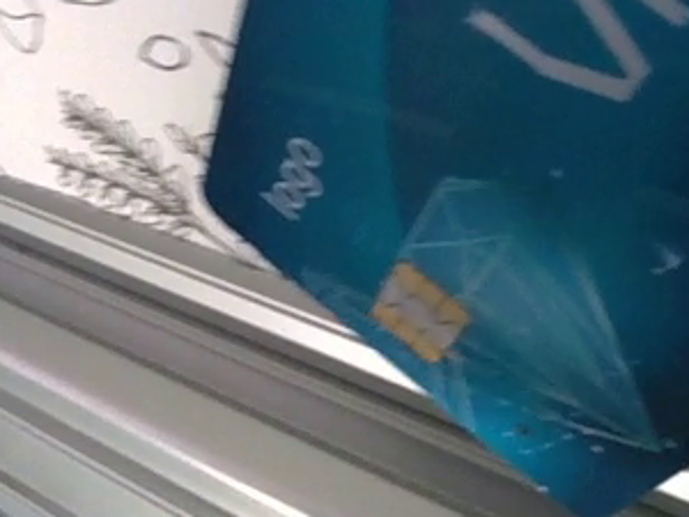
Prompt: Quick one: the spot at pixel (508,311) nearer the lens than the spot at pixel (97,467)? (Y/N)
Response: Y

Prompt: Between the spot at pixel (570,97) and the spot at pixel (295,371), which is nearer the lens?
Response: The spot at pixel (570,97) is nearer.

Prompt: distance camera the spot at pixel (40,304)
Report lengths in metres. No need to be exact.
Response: Maybe 0.16 meters.

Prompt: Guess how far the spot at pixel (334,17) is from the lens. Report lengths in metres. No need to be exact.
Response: About 0.08 meters from the camera.

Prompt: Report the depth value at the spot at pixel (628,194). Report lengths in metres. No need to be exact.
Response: I'd say 0.07 meters.

